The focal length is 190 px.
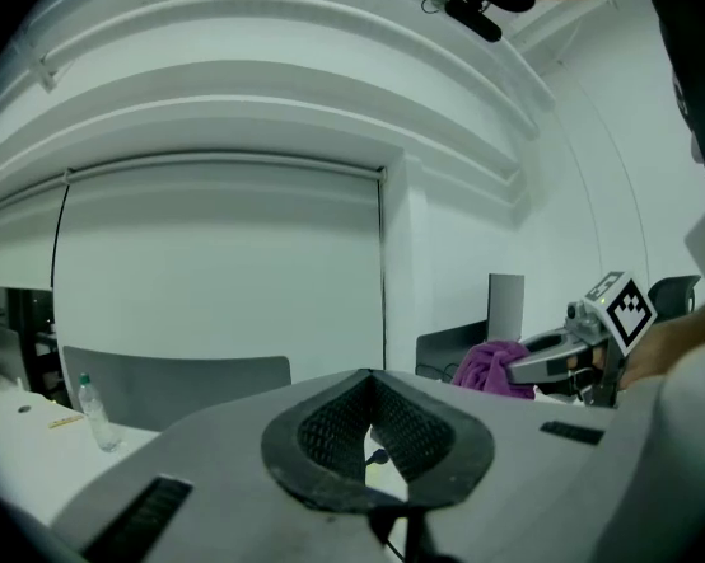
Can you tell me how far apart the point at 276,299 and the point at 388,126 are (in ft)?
3.003

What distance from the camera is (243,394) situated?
44.6 cm

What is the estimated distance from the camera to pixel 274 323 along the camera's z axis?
2.451 ft

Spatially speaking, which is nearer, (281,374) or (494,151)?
(281,374)

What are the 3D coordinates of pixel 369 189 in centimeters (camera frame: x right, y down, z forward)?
(8.1, -46.1, 90.1)

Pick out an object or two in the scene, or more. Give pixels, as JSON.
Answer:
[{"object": "cloth", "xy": [494, 366]}]

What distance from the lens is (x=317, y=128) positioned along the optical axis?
0.619 meters

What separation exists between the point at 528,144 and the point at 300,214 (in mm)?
1673

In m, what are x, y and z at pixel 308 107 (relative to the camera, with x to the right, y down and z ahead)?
(-0.191, -0.694, 0.601)

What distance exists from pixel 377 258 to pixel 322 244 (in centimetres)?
26.9

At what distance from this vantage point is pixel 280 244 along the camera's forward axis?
0.761 metres

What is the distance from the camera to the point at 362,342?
2.861ft

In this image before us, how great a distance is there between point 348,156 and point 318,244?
44.0 cm

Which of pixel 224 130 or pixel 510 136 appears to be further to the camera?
pixel 510 136

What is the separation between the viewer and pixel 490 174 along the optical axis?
0.992 meters

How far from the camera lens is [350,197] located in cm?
86.5

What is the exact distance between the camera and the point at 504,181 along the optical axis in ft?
3.491

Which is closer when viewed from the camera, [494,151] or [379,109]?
[379,109]
